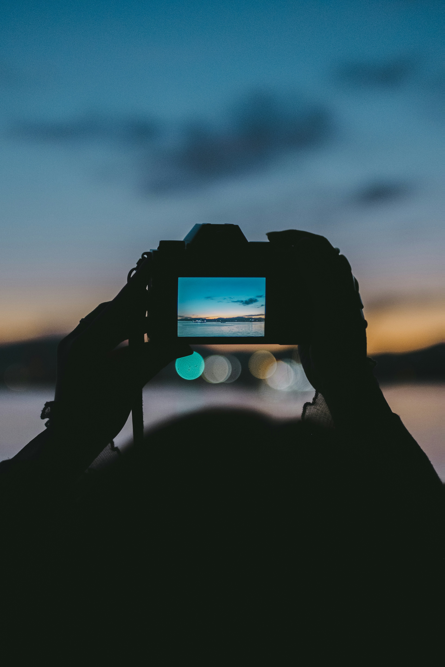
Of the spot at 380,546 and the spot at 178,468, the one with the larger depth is the spot at 178,468.
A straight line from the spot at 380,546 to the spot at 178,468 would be 8in long.
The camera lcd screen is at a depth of 15in.
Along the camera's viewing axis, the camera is 15in out.
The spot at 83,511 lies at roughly 16in from the camera.
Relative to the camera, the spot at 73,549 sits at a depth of 15in.
